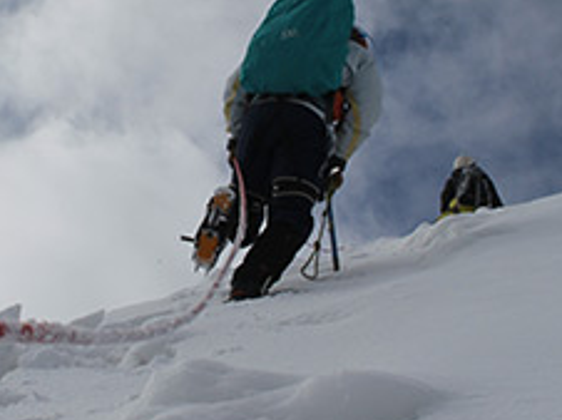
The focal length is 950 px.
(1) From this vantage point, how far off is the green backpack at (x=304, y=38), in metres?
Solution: Roughly 4.044 m
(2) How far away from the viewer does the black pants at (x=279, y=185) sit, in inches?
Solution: Roughly 152.4 in
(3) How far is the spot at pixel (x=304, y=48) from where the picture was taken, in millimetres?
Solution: Roughly 4027 mm
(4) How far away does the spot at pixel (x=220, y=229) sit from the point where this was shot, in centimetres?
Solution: Roughly 415.0 cm
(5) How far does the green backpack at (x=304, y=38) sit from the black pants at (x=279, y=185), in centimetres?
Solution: Roughly 64.4 cm
